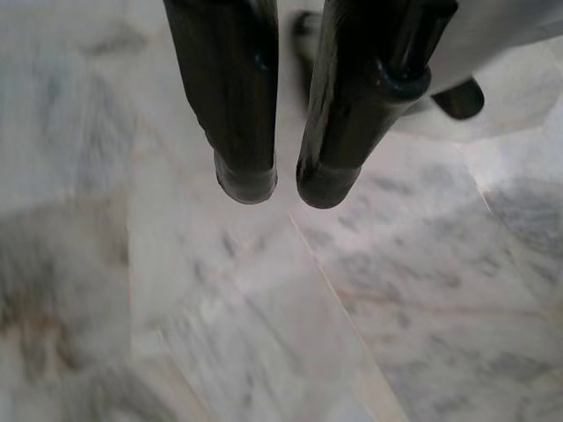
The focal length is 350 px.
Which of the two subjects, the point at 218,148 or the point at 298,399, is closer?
the point at 218,148

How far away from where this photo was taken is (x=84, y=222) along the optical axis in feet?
1.996

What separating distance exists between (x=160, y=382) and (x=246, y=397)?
159 millimetres

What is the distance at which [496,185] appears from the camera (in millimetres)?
602

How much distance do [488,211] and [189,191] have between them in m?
0.523

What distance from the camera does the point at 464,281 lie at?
61.3 centimetres

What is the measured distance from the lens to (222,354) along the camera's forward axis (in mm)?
625

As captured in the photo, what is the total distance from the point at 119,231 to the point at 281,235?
286 millimetres

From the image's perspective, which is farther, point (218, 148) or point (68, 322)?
point (68, 322)

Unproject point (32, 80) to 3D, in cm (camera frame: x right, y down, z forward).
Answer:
(-43.2, -22.1, 59.3)

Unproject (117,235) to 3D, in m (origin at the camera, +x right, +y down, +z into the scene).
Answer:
(-0.293, 0.047, 0.610)

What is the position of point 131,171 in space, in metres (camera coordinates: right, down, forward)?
(-0.265, -0.064, 0.602)

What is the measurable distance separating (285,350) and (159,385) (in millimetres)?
239

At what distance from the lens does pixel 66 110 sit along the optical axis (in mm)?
596

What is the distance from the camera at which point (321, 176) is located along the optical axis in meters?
0.081

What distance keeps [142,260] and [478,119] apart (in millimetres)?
633

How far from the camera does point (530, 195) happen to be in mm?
603

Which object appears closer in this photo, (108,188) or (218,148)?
(218,148)

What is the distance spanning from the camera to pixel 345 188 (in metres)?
0.089

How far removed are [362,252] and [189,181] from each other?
1.070 feet

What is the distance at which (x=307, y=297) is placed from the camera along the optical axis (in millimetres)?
616
